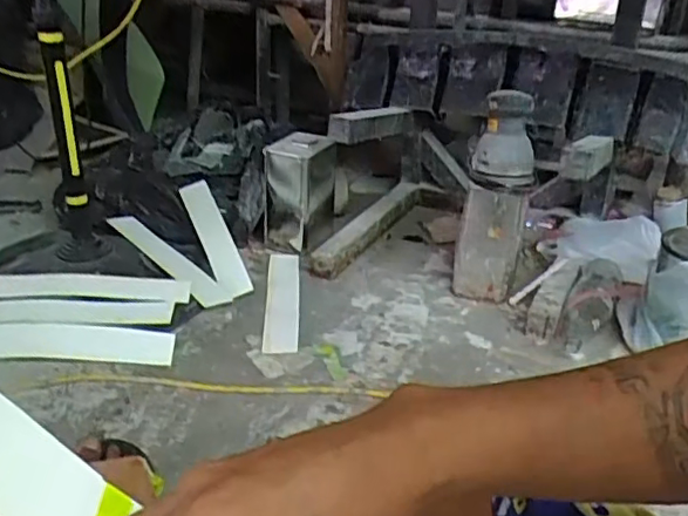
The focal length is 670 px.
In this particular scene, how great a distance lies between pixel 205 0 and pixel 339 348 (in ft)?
4.289

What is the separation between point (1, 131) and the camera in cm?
179.7

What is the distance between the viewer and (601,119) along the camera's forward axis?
1349mm

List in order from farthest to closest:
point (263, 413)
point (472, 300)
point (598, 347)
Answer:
point (472, 300)
point (598, 347)
point (263, 413)

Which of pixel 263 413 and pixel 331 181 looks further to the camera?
pixel 331 181

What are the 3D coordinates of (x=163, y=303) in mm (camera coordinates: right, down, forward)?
(-327, 82, 1221)

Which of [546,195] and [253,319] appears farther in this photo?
[546,195]

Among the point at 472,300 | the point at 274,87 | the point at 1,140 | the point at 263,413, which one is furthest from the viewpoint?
the point at 274,87

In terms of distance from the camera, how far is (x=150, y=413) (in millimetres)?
1017

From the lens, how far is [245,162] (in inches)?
61.90

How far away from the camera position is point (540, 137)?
1.814m

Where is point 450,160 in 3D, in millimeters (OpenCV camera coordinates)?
(275, -253, 1740)

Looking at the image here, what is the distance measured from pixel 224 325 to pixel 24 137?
3.428 ft

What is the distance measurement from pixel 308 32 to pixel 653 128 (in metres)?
1.025

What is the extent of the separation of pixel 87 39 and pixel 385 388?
150.5cm

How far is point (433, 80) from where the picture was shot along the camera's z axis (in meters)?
1.579

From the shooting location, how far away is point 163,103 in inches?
87.22

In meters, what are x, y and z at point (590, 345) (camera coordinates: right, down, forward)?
(0.428, 0.152, 1.171)

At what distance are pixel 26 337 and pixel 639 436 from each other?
3.484ft

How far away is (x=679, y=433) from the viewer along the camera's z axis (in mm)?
294

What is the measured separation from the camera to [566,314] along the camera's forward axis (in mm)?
1192

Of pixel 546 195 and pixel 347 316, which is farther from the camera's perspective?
pixel 546 195

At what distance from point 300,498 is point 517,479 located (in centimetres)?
9.6
